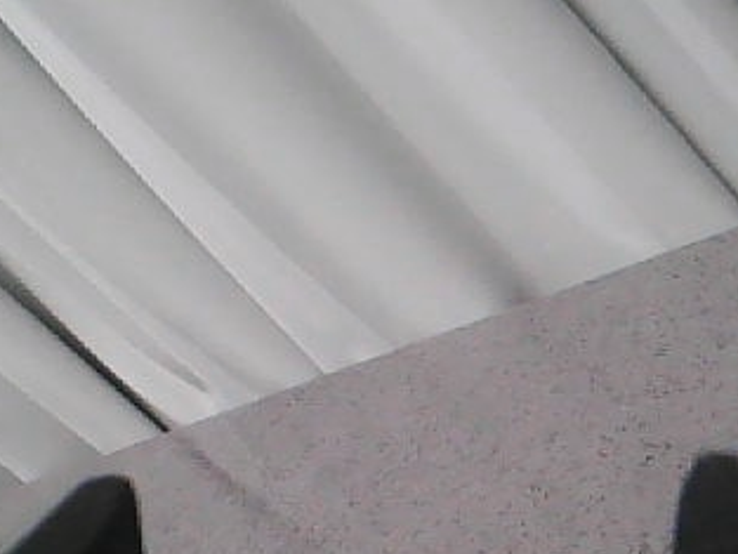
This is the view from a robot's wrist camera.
the spot at [145, 482] depth value: 98.7 cm.
the spot at [699, 175] z-depth: 62.6 cm.
the spot at [699, 175] / the spot at [208, 493] distance: 44.6 cm.
the spot at [100, 449] z distance from camera: 111.9 cm.
